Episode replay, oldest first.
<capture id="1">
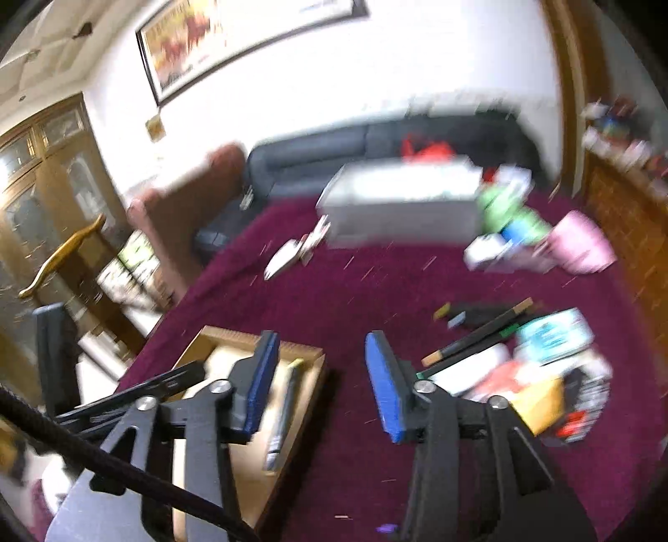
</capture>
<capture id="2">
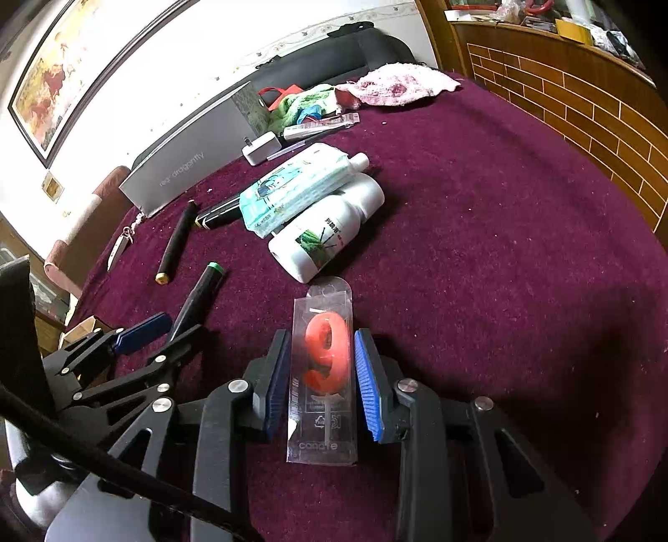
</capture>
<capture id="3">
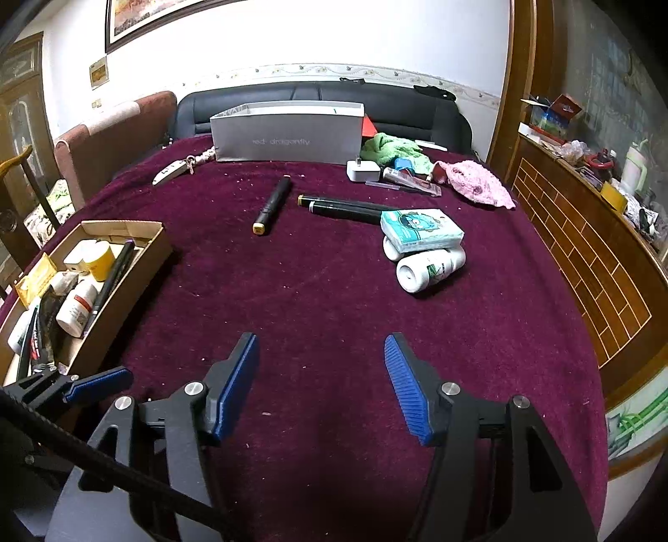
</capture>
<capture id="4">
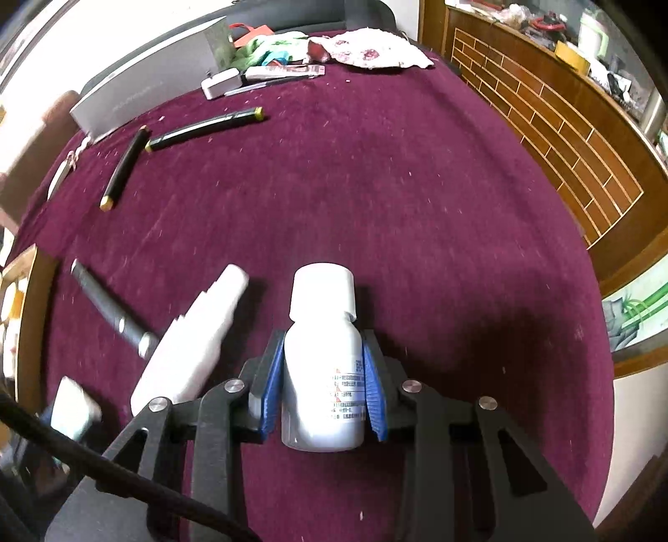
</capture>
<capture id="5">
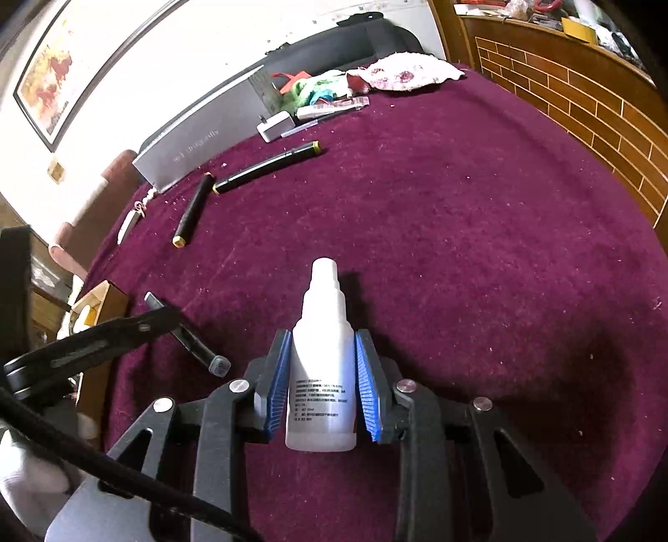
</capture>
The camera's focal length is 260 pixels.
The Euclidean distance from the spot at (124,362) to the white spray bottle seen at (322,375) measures 9 in.
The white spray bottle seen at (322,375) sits 4 in from the camera.
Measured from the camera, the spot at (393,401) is 3 in away.
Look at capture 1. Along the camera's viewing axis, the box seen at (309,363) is 11 in out.
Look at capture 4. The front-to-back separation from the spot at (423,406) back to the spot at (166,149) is 6 in.
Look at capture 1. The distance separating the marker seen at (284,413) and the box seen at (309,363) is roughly 3 in.
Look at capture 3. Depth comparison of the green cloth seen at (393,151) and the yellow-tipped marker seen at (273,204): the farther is the green cloth.
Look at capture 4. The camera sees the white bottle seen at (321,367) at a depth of 4 in.
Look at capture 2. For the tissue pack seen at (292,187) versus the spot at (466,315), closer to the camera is the spot at (466,315).
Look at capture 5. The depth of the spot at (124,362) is 8 in.
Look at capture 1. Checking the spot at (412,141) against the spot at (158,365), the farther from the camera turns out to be the spot at (412,141).
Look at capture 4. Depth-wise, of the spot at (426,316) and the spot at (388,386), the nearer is the spot at (388,386).
